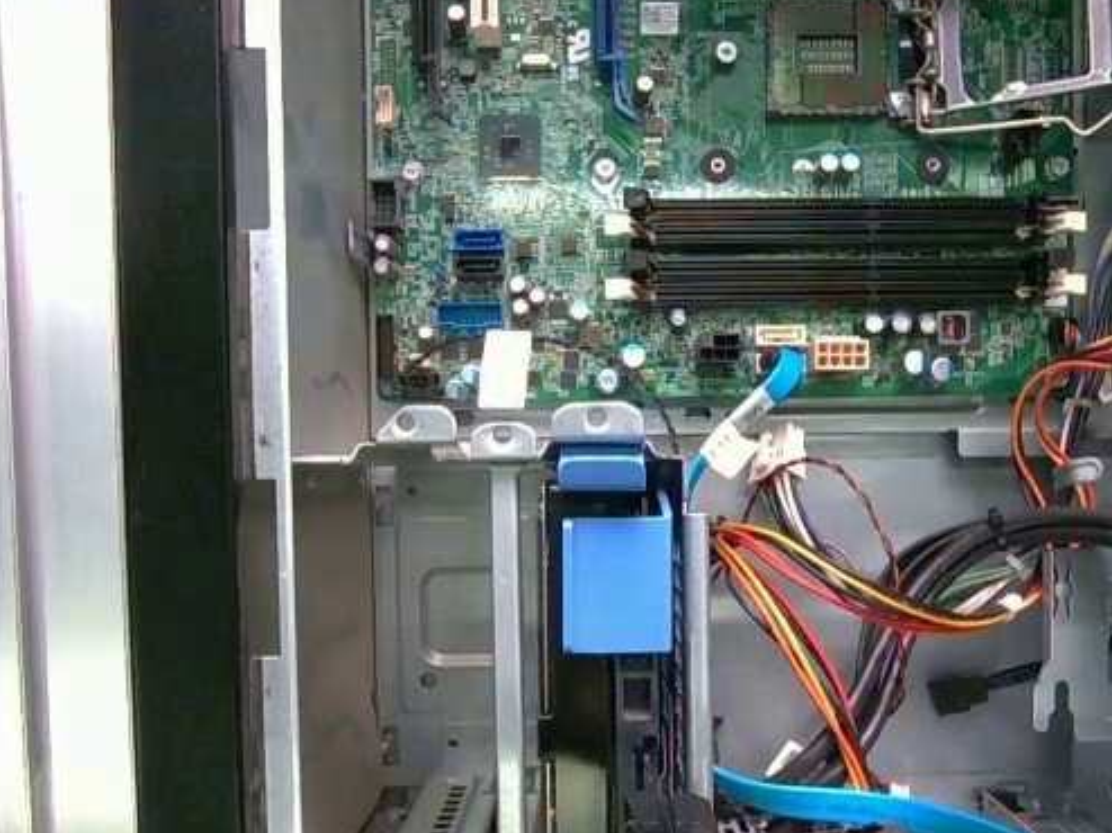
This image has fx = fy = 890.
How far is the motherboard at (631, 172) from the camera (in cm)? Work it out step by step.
Physical size ~ 24.4 cm
Edges: (372, 172), (1072, 172)
Size in pixels = 1072 - 372 = 700 px
Depth = focal length * physical size / size in pixels = 890 * 24.4 / 700 = 31.0 cm
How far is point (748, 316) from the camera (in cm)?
31.1
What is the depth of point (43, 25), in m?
0.322
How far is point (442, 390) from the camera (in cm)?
31.1
